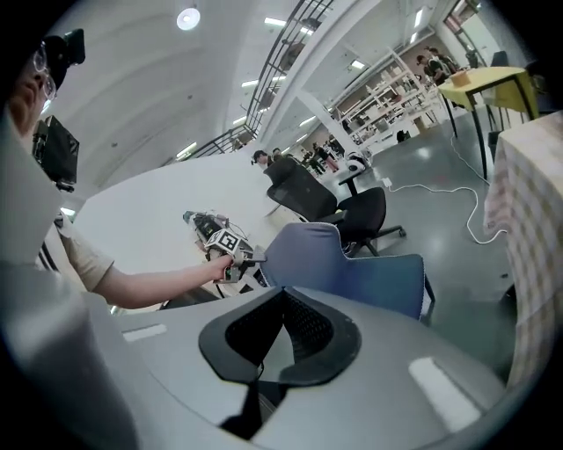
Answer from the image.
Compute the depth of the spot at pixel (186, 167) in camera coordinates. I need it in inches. 83.2 inches
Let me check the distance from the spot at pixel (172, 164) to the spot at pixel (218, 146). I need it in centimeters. 244.9 centimeters
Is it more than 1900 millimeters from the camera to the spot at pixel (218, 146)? yes
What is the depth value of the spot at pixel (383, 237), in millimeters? 1063 millimeters
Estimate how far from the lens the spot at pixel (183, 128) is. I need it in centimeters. 399.4 centimeters
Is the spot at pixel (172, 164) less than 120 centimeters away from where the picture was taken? no
